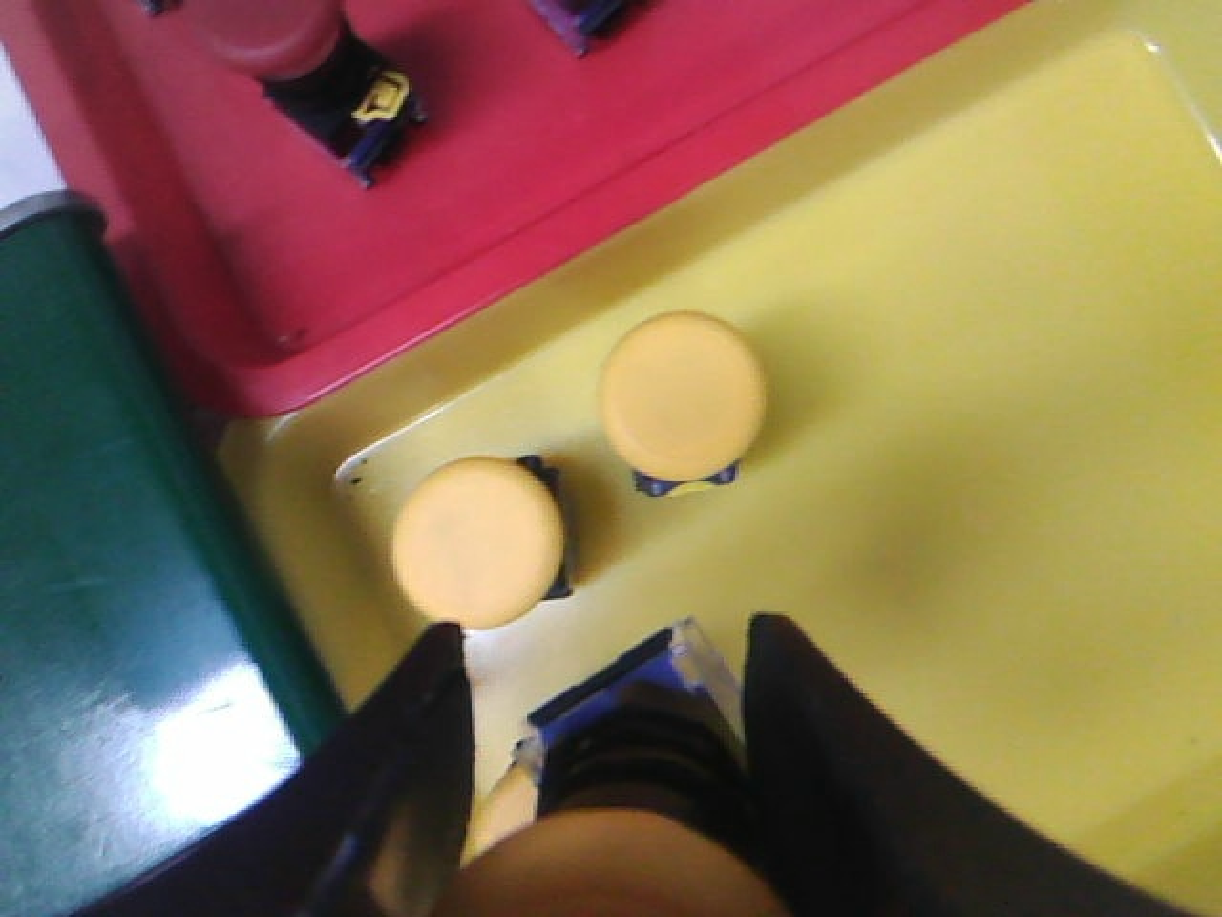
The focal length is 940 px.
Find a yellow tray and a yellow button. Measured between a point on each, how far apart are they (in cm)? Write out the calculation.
Yellow tray: at (969, 272), depth ≈ 28.4 cm
Yellow button: at (680, 396), depth ≈ 20.9 cm
Gap in the image plane ≈ 10.1 cm
Depth gap = 28.4 − 20.9 = 7.5 cm
Distance = √(gap in the image plane² + depth gap²) = √(10.1² + 7.5²) = 12.6 cm
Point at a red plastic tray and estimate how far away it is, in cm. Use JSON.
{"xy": [281, 277], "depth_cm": 29.2}
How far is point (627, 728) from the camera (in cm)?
12.3
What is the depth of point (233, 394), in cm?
25.6
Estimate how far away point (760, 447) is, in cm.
28.3
